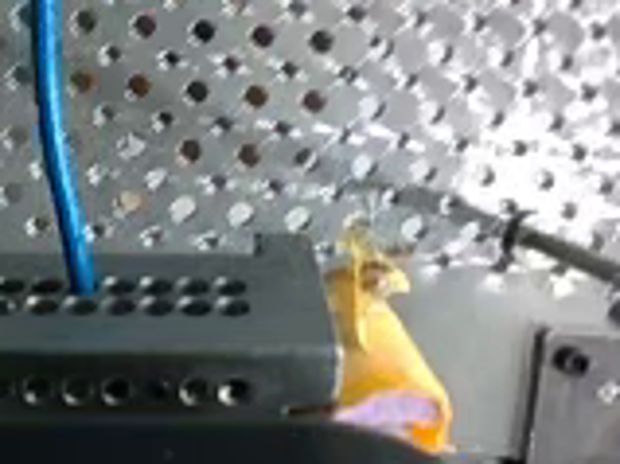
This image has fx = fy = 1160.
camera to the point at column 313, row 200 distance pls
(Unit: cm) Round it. around 41 cm
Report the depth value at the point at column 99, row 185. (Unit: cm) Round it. around 39 cm
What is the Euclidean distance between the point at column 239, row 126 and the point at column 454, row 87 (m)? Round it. around 0.07 m
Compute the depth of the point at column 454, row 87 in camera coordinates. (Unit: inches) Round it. around 16 in
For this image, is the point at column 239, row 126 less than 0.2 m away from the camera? no
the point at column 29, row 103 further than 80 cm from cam no
